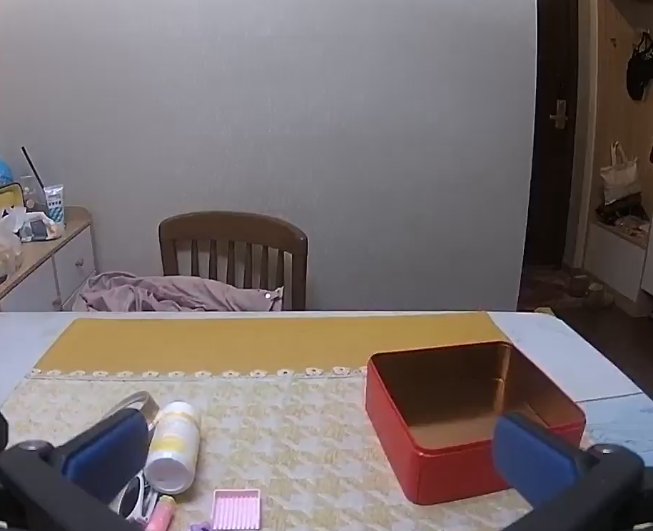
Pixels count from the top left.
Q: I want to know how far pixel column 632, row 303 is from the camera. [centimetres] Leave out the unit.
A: 259
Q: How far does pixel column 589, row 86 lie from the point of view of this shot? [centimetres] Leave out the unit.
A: 283
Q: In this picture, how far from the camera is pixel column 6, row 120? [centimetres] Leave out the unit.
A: 129
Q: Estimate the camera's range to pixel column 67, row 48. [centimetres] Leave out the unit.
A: 125
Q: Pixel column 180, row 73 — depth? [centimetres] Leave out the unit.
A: 132
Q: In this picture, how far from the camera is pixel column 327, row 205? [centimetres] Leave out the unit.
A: 147
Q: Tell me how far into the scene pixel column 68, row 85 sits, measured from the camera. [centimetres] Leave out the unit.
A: 129
